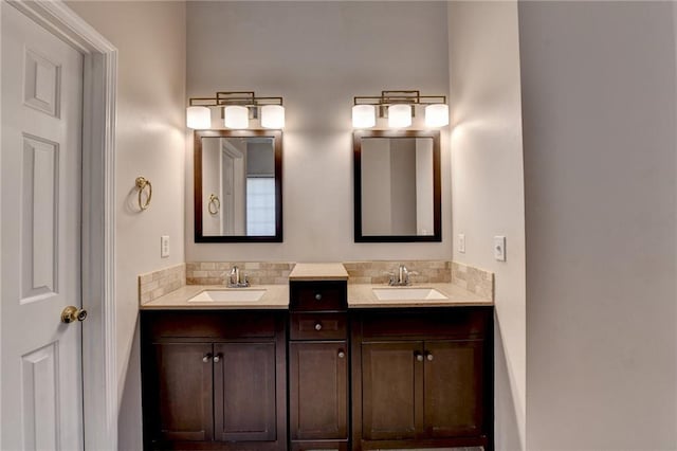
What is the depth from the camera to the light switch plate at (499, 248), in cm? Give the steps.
Edges: (500, 235), (499, 261)
Physical span parallel to the image plane ≈ 12.7 cm
Apparent span = √((500 - 499)² + (261 - 235)²) = 26 px
Focal length ≈ 330 px
Distance from the camera = focal length · physical span / apparent span = 330 · 12.7 / 26 = 161.2 cm
